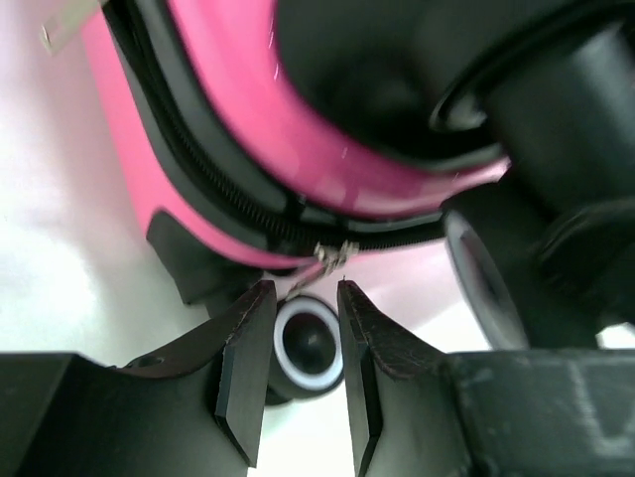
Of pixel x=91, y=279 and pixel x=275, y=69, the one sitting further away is pixel x=91, y=279.
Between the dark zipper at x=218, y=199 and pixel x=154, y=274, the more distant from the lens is pixel x=154, y=274.
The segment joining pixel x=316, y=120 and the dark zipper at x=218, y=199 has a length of 4 centimetres.
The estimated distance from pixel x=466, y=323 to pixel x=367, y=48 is 31 centimetres.
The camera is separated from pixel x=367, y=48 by 8 centimetres.
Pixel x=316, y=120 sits 10 centimetres from the camera.
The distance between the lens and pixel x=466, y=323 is 34 centimetres.
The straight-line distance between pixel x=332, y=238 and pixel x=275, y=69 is 6 centimetres.
